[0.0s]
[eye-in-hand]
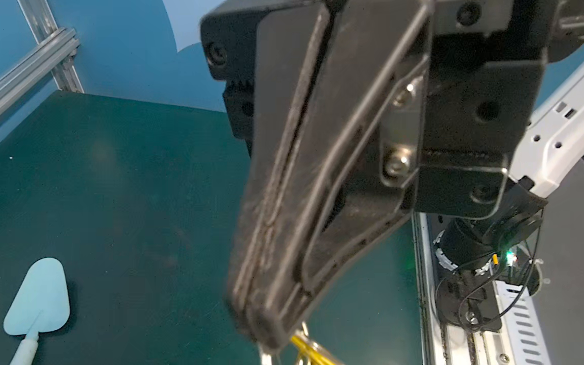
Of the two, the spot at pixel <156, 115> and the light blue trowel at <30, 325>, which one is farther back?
spot at pixel <156, 115>
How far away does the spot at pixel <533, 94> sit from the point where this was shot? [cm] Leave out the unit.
10.0
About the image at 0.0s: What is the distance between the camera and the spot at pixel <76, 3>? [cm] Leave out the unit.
63.6
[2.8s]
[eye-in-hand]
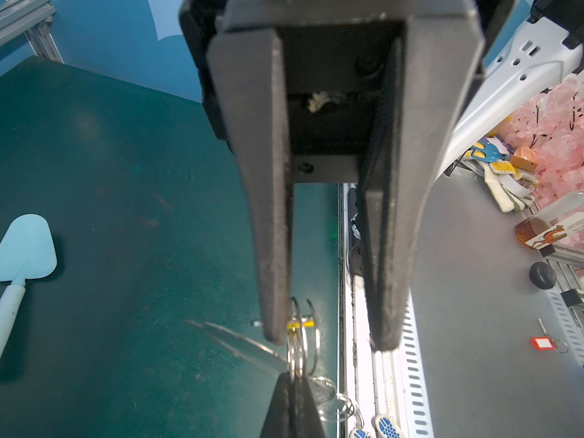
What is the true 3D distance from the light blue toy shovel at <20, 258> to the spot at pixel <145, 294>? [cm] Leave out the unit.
16.4
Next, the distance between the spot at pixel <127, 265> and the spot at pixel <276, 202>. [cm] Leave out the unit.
37.5
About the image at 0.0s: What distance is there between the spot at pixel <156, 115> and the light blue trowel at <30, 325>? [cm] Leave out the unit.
40.6
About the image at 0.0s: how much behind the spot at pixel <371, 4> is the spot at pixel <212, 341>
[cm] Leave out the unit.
28.3
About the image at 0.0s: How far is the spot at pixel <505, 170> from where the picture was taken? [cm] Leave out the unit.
10.8
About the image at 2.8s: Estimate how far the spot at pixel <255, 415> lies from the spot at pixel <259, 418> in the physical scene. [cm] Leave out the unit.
0.6
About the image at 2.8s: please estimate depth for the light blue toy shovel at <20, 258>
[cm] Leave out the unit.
31.9
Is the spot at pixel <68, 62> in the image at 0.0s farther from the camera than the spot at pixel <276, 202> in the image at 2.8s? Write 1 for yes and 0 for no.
1
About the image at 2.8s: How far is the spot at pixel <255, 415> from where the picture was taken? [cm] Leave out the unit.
29.1
